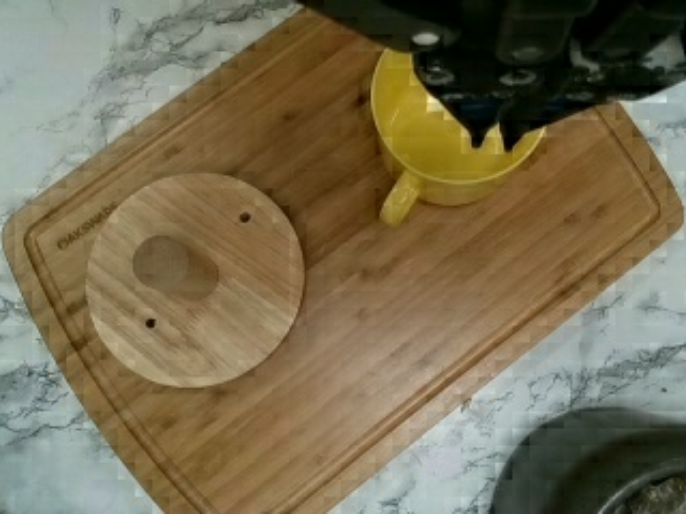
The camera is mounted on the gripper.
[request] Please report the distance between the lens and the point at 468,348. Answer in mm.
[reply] Around 446 millimetres
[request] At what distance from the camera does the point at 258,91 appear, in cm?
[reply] Around 48.6 centimetres
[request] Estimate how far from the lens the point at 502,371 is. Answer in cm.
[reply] Around 45.9 centimetres
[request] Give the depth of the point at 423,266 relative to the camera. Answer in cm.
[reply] Around 45.5 centimetres
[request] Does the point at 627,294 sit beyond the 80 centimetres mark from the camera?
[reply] No
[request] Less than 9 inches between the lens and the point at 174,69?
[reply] No
